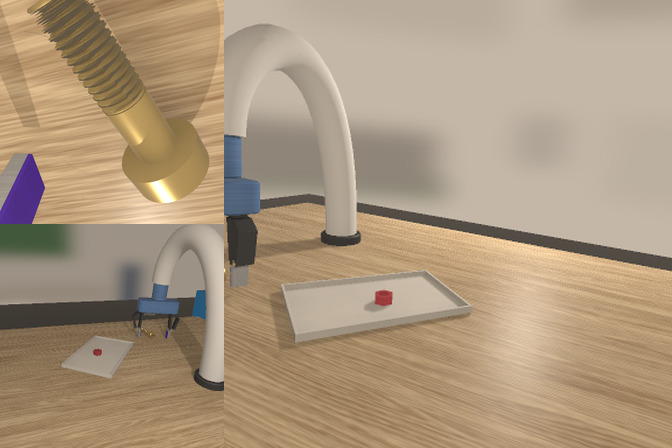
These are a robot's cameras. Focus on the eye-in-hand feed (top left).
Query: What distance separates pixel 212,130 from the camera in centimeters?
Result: Approximately 10.2 cm.
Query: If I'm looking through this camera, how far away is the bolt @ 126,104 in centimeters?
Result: Looks like 7.4 cm.
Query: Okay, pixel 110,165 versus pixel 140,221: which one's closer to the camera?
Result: Pixel 110,165 is closer to the camera.
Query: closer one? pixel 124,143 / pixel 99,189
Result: The closer one is pixel 124,143.
